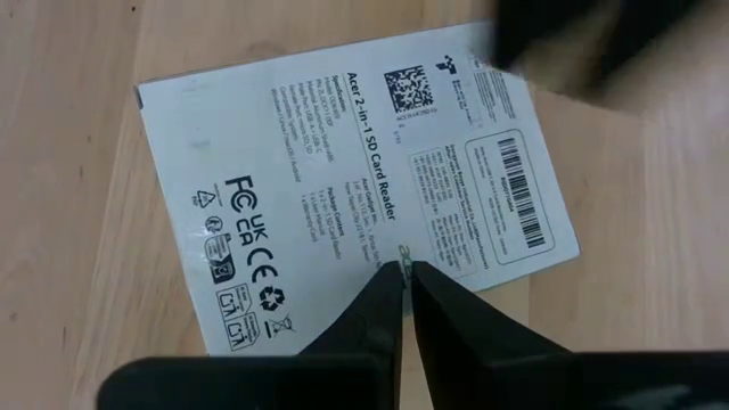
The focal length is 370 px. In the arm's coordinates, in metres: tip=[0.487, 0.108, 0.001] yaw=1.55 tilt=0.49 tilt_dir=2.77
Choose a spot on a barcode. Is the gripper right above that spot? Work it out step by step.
Barcode: at (507, 146)
Where the gripper would land: (401, 273)
Error right in the image ≈ 0.032 m
Error up in the image ≈ 0.039 m
Image right, in the arm's axes = (cos(yaw), sin(yaw)) = (cos(1.55), sin(1.55)) = (0.021, 1.000)
Image up, in the arm's axes = (-sin(yaw), cos(yaw)) = (-1.000, 0.021)
Move = error right * image right + error up * image up = 0.032 * (0.021, 1.000) + 0.039 * (-1.000, 0.021) = (-0.038, 0.033) m
New position = tip + move = (0.487, 0.108) + (-0.038, 0.033) = (0.449, 0.141) m
Length of the move = sqrt((-0.038)^2 + 0.033^2) = 0.050 m
Lined up (within 0.02 m)? 0.050 >= 0.02, so no
